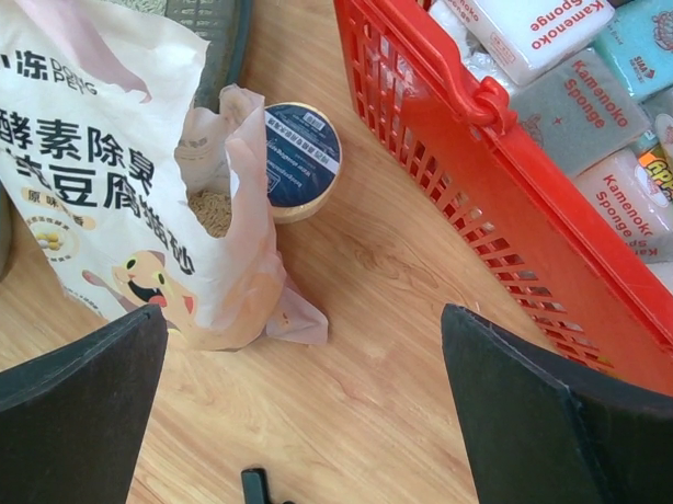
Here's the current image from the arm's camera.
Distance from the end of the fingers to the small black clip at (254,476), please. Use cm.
32.2 cm
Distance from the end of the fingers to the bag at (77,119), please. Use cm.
18.7 cm
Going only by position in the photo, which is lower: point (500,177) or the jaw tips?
the jaw tips
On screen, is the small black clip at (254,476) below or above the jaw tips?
below
